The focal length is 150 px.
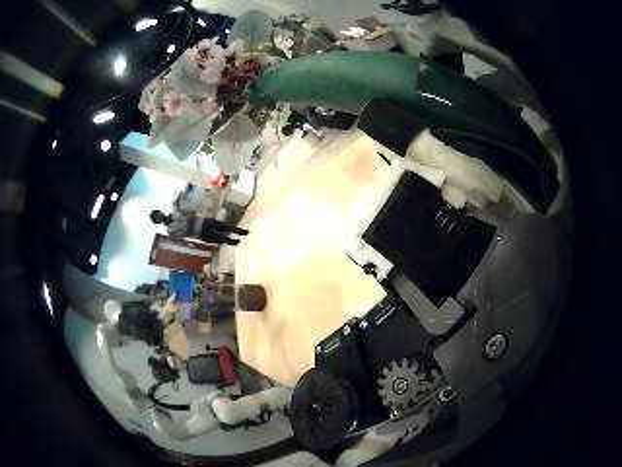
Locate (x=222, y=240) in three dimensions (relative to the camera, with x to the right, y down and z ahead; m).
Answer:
(-1.298, 0.158, 2.070)

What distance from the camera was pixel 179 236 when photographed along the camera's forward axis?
155.6 cm

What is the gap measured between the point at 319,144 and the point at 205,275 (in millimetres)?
2150

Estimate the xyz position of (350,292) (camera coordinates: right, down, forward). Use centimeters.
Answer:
(10.9, 15.4, 33.3)

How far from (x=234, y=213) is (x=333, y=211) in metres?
3.204

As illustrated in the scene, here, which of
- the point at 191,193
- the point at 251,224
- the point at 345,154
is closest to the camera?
the point at 345,154

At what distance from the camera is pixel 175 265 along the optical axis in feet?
10.416

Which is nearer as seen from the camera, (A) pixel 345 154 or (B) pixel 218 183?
(A) pixel 345 154

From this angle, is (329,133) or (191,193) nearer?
(329,133)

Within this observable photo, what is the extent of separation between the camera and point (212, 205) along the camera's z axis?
380.2 cm

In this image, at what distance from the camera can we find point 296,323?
42.9 centimetres

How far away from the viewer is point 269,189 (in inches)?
98.85

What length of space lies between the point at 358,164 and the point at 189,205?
4.582 m

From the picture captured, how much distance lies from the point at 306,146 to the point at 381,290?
2.228 m

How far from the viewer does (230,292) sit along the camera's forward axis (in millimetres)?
487

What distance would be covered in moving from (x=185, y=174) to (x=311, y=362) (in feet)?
13.802

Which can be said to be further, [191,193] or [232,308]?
[191,193]

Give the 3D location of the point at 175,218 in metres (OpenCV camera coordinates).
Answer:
(-1.704, -0.146, 1.497)

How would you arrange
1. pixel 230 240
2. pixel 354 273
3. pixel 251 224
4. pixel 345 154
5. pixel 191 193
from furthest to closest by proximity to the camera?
pixel 191 193 → pixel 251 224 → pixel 230 240 → pixel 345 154 → pixel 354 273

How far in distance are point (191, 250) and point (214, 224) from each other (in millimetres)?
2861

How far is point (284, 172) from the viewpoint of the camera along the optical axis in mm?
2269

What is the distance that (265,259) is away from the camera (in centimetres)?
65.3

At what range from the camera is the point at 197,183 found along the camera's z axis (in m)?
3.125
